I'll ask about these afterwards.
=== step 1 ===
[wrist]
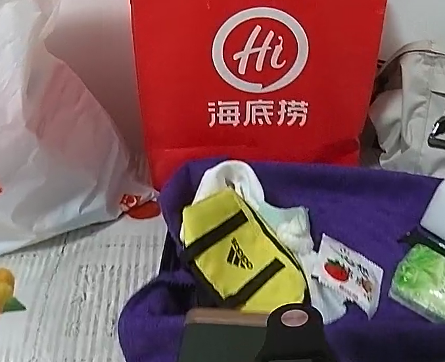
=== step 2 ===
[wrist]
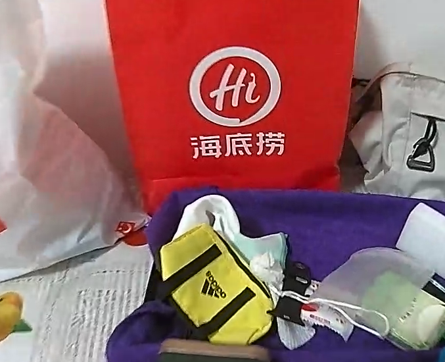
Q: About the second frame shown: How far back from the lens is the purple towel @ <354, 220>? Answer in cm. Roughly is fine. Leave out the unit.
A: 43
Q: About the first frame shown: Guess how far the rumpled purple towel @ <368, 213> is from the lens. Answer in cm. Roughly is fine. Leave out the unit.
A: 40
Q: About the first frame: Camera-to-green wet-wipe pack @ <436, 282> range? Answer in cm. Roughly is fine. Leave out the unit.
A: 28
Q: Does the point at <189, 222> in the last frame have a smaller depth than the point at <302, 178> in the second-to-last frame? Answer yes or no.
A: Yes
